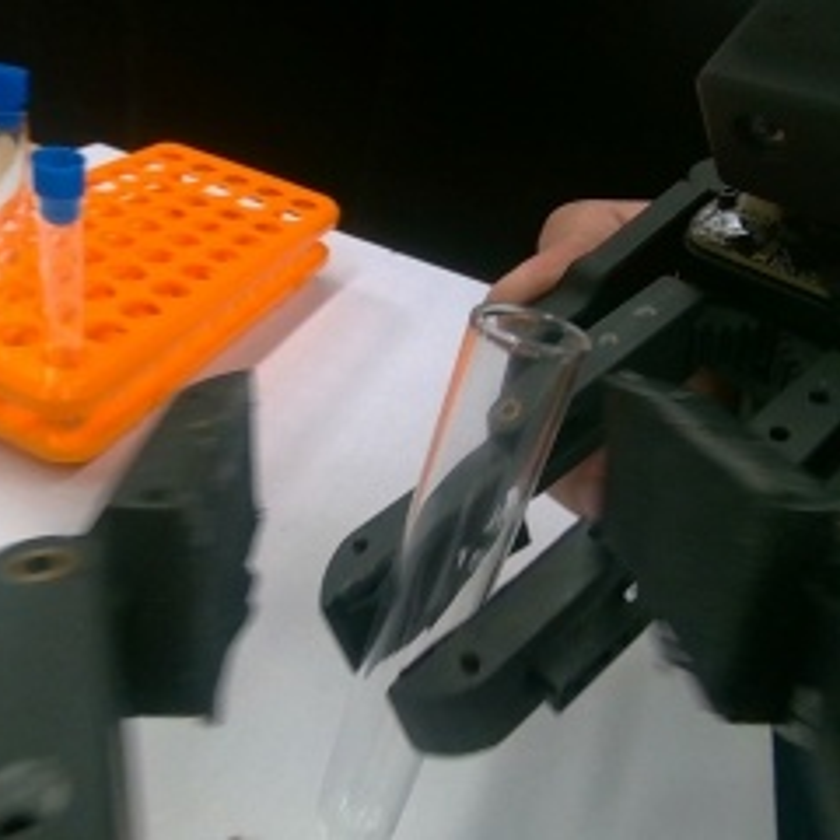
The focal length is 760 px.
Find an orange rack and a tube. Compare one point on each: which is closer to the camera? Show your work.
Orange rack: pixel (201, 236), depth ≈ 37.8 cm
Tube: pixel (526, 348), depth ≈ 9.4 cm
Depths: 9.4 < 37.8
Closer to the camera: tube
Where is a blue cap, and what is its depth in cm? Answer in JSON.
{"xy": [57, 162], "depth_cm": 22.9}
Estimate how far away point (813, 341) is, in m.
0.129
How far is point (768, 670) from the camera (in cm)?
7.3
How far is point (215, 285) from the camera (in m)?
0.342
